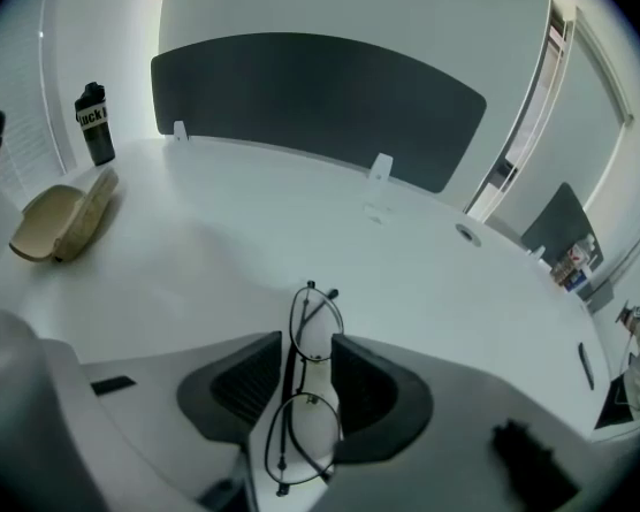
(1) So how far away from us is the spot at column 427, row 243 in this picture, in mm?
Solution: Estimated at 233mm.
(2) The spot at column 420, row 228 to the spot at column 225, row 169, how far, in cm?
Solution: The distance is about 33.9cm.
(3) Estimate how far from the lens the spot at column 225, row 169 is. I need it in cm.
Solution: The camera is 25.2cm from the spot at column 225, row 169.
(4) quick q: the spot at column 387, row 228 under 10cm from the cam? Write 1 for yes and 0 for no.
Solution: 0
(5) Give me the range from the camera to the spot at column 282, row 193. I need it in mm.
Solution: Estimated at 232mm.
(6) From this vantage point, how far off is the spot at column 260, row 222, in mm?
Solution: That's 184mm.
